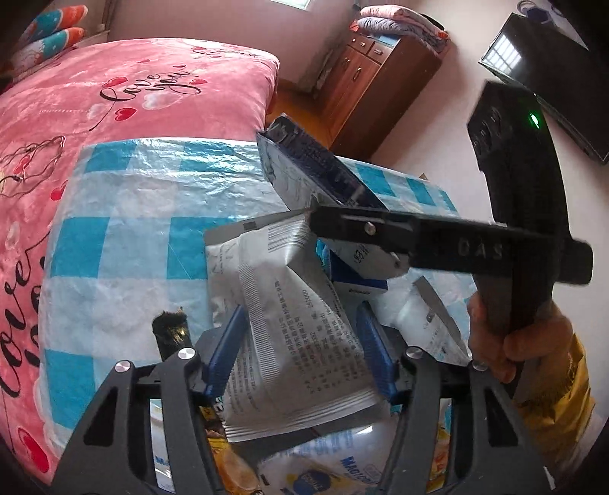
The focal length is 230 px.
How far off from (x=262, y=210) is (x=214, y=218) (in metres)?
0.045

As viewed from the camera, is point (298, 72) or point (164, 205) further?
point (298, 72)

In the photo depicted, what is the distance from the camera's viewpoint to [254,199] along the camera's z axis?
21.1 cm

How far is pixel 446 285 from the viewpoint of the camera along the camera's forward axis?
26.0 centimetres

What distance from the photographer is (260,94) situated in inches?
23.18

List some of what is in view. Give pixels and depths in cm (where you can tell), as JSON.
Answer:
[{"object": "blue-checked table", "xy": [126, 244], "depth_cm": 14.1}, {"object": "silver-white foil bag", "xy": [289, 328], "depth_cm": 10.6}, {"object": "wall television", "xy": [552, 76]}, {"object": "small dark scrap", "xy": [169, 328], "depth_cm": 11.2}, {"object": "wooden cabinet", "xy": [377, 80], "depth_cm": 101.2}]

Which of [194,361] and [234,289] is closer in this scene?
[194,361]

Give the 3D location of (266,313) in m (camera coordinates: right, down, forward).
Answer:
(-0.017, 0.032, 0.112)

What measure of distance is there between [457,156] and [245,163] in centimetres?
104.4

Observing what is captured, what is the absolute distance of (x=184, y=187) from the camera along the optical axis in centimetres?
18.8

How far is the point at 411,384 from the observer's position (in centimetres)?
6.1

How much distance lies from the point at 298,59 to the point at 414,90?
1282 mm

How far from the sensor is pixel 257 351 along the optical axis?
0.348ft

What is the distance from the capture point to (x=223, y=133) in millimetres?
385

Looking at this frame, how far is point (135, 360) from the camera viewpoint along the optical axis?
4.21 inches

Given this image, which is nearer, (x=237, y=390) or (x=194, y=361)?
(x=194, y=361)

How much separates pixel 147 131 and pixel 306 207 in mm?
376

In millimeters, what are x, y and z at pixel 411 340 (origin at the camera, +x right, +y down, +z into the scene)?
(73, 60, 134)
